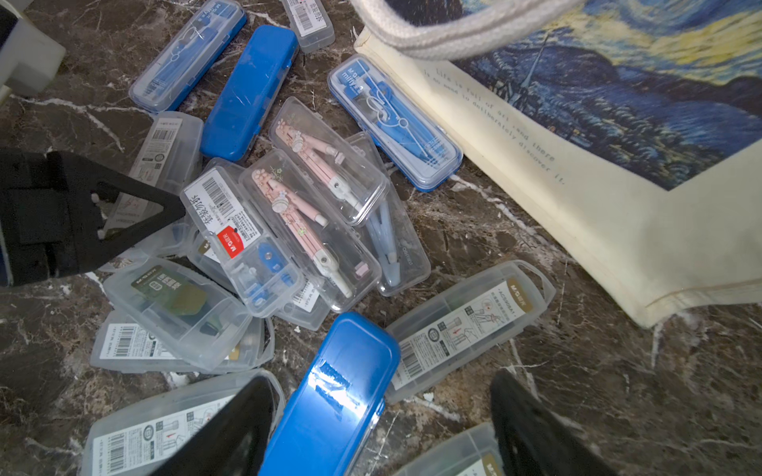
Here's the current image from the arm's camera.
**what length is the blue case at (247, 98)
Answer in millimetres. Roughly is fine.**
158 millimeters

**What distance separates the blue case at (247, 98) from the camera, in millimetres? Roughly is fine.**
270 millimeters

